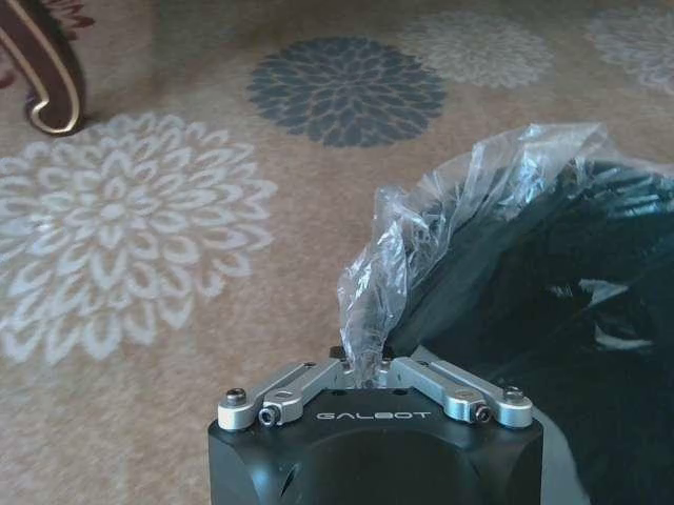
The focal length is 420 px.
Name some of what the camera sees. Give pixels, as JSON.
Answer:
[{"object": "clear liner bag", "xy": [421, 243]}]

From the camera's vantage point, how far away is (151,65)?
0.790 meters

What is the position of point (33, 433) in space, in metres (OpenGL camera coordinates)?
(-0.298, -0.171, -0.401)

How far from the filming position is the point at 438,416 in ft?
0.407

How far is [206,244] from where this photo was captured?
54.8 cm

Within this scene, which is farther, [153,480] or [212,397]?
[212,397]

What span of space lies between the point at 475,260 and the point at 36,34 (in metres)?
0.654

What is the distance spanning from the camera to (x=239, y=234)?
1.839 ft

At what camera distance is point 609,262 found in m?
0.215

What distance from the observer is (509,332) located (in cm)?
22.2

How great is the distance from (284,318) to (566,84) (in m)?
0.751

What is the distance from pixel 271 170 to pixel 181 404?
1.179 ft

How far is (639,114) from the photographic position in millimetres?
783

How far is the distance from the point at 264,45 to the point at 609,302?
841 mm

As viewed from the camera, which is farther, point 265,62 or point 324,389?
point 265,62

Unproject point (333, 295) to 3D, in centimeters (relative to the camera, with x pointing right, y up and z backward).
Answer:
(-0.7, -4.6, -51.5)

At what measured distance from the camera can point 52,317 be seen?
473 millimetres
